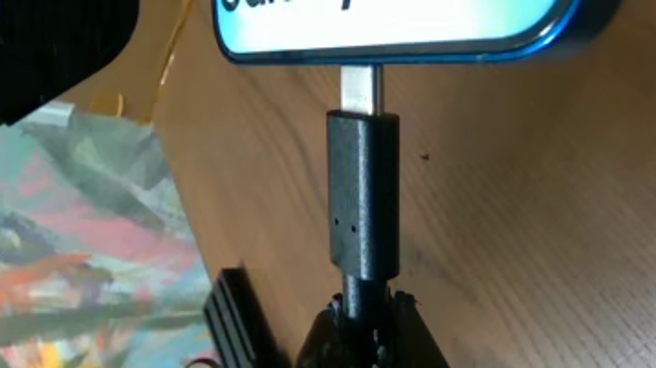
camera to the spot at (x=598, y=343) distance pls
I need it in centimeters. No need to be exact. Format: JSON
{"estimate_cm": 29}
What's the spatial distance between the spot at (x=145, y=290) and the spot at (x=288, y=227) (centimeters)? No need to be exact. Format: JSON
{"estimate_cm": 67}
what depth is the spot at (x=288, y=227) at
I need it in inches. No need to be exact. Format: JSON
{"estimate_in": 21}
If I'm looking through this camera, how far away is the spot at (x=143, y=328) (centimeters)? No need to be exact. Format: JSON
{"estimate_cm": 117}
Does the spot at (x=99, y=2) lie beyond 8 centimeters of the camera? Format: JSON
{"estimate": true}
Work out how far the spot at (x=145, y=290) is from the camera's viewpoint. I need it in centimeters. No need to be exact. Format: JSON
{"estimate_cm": 111}
